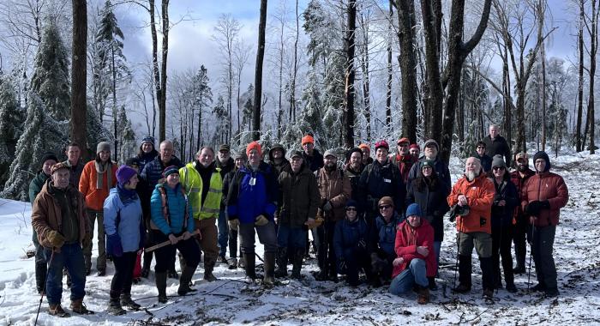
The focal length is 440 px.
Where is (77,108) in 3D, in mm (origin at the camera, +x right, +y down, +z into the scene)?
(-4656, -1139, 9195)

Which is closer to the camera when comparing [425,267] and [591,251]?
[425,267]

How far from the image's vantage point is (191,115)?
5097 centimetres

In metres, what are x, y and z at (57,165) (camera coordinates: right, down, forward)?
(-2.83, 0.02, 5.12)

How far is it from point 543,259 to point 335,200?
296cm

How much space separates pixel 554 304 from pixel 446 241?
12.1 feet

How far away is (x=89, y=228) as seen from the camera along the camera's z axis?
18.8 feet

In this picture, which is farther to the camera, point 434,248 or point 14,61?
point 14,61

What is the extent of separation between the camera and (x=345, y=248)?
646 centimetres

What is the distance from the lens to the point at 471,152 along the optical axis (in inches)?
1117

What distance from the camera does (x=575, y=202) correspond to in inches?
525

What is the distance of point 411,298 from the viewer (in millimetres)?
5797

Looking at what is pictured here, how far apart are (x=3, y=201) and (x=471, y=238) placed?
38.0 ft

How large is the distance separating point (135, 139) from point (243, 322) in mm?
50359

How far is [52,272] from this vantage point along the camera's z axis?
201 inches

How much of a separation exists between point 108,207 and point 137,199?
1.17 ft

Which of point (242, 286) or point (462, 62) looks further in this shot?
point (462, 62)

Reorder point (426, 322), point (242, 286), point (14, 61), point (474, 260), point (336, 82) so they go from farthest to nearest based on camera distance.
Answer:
point (14, 61) → point (336, 82) → point (474, 260) → point (242, 286) → point (426, 322)

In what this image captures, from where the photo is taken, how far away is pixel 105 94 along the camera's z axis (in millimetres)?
32438

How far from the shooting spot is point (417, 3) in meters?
14.1

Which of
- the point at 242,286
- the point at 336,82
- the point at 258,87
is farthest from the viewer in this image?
the point at 336,82

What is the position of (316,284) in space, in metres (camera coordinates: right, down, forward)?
(0.24, 1.78, 6.44)

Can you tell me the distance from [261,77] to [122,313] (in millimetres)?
10795
